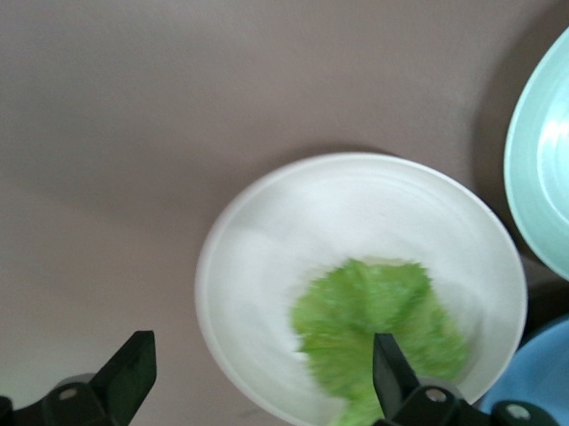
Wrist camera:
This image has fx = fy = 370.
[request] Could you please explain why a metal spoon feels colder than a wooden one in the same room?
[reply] Metal conducts heat away from your hand faster than wood does.
[request] How far off is the plate located at (294, 228) from whoever took this picture? (in cm)
[reply] 27.2cm
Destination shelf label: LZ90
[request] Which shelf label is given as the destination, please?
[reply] LZ90
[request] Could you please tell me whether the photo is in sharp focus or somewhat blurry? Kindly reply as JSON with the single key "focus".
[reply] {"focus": "somewhat blurry"}
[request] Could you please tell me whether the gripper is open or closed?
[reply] It is open.
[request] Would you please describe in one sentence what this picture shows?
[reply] A gripper's two black fingers are near a round white dish holding a green leaf, with parts of two bluish dishes visible at the right edge.
[request] Please report how much more distance separates the camera from pixel (93, 343) than from pixel (305, 181). (in cm)
[reply] 8.9cm
